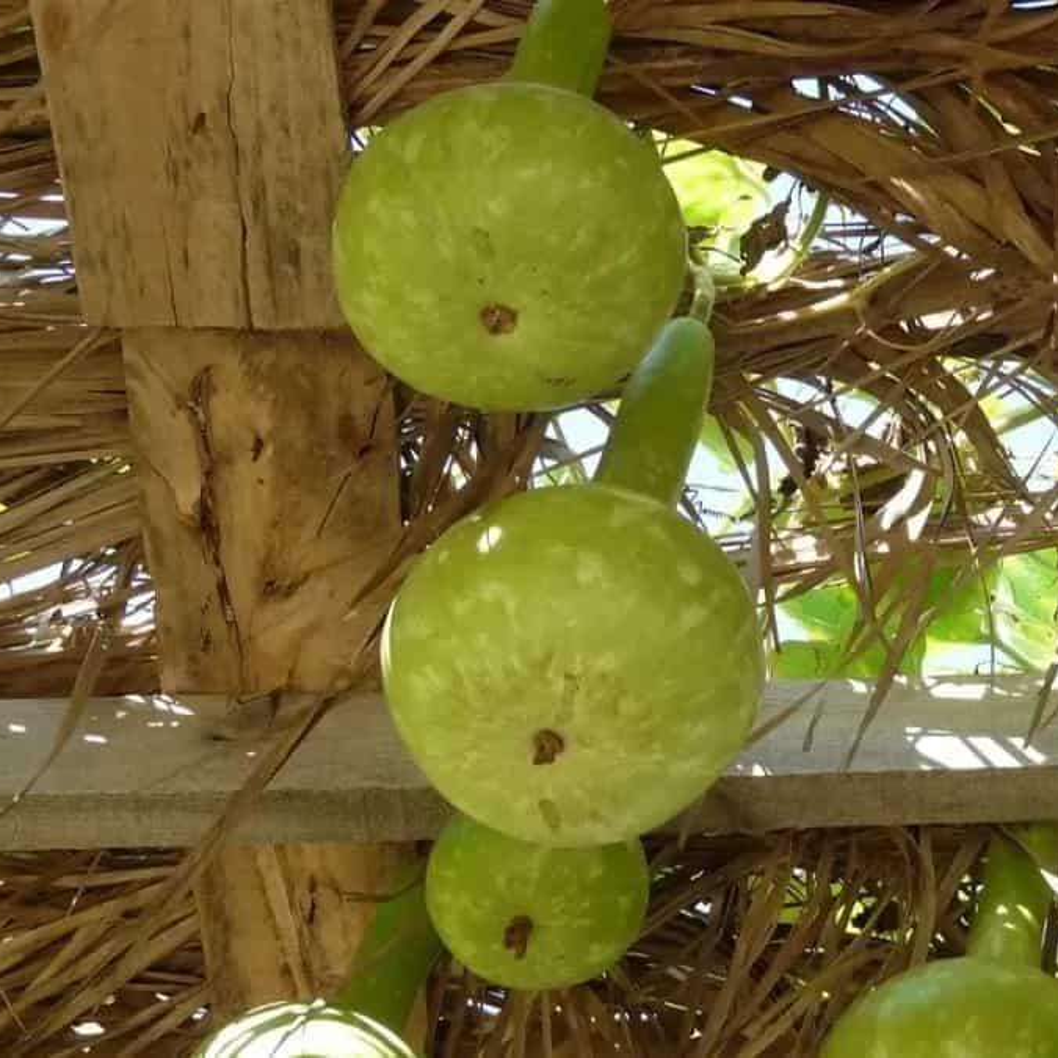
### From the camera, how far is the round bottle gourd seen at (582, 637)? [feet]
The distance from the camera to the round bottle gourd seen at (582, 637) is 4.6 feet.

### What is the distance between the camera and the surface at (149, 72)? [feet]
In camera coordinates, the surface at (149, 72) has a depth of 5.4 feet.

### Say the depth of the surface at (858, 746). [feet]
Seen from the camera, the surface at (858, 746) lies at a depth of 6.1 feet.

